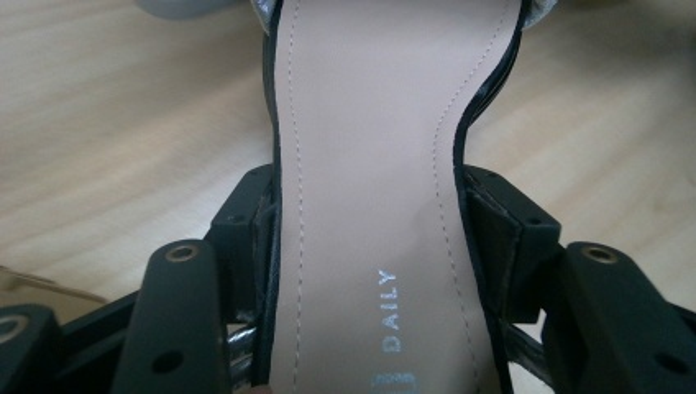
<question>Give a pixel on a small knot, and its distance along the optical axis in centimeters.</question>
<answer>No small knot visible.</answer>
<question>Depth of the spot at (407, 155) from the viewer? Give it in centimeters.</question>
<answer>9.2</answer>
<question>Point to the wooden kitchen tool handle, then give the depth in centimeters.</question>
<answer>Not in frame.</answer>
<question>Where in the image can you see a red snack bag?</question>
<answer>Not visible.</answer>
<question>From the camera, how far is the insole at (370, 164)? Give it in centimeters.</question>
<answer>9.0</answer>
